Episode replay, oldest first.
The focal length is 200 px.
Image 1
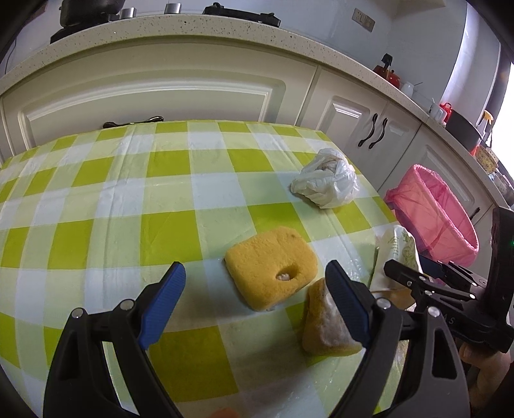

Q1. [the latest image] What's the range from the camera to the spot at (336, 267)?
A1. about 0.101 m

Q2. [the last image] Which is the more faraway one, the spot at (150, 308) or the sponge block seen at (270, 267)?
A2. the sponge block seen at (270, 267)

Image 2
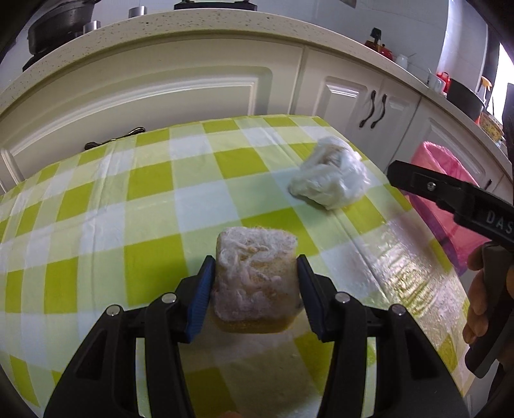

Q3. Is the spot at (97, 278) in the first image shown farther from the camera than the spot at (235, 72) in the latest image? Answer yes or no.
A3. no

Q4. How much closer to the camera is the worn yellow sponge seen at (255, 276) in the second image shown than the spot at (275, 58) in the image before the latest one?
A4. 0.193 m

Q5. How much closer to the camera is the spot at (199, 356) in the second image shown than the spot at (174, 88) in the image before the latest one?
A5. 0.186 m

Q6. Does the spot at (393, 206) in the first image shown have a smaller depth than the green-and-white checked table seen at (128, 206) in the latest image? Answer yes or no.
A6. no

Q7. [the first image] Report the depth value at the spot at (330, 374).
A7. about 0.116 m

